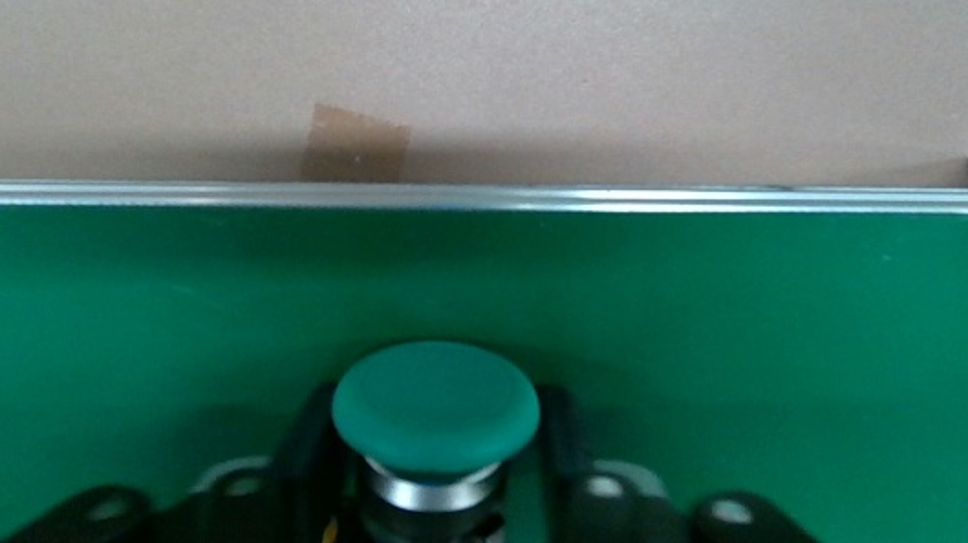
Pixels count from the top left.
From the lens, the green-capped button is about 0.130 m away.
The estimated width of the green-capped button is 0.038 m.
